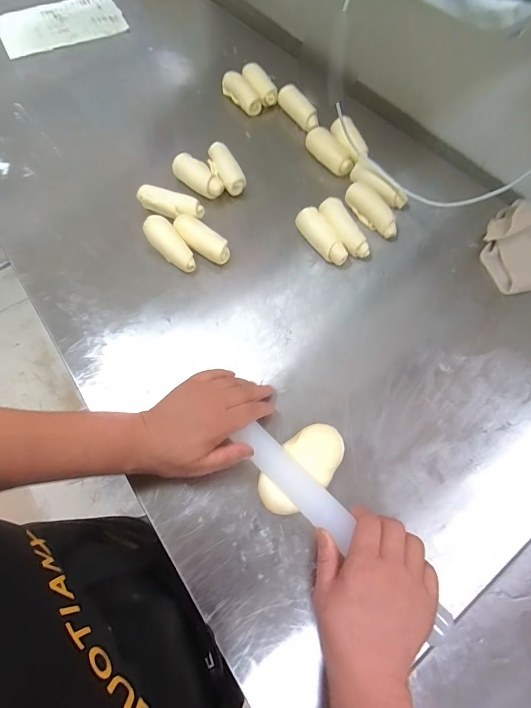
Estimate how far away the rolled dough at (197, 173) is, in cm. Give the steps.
Edges: (174, 158), (221, 194)
Physical size ≈ 9.1 cm
Size in the image = √((221 − 174)² + (194 − 158)²) = 59 px
Focal length ≈ 370 px
Depth = focal length × physical size / size in the image = 370 × 9.1 / 59 = 57.1 cm
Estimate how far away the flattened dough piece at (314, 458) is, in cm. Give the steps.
Edges: (262, 503), (341, 434)
Physical size ≈ 10.9 cm
Size in the image = √((341 − 262)² + (503 − 434)²) = 105 px
Depth = focal length × physical size / size in the image = 370 × 10.9 / 105 = 38.4 cm
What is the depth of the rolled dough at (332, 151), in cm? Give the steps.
Edges: (309, 131), (348, 175)
Physical size ≈ 9.5 cm
Size in the image = √((348 − 309)² + (175 − 131)²) = 59 px
Depth = focal length × physical size / size in the image = 370 × 9.5 / 59 = 59.6 cm
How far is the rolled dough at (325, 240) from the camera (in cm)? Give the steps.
Edges: (300, 211), (343, 264)
Physical size ≈ 9.7 cm
Size in the image = √((343 − 300)² + (264 − 211)²) = 68 px
Depth = focal length × physical size / size in the image = 370 × 9.7 / 68 = 52.8 cm
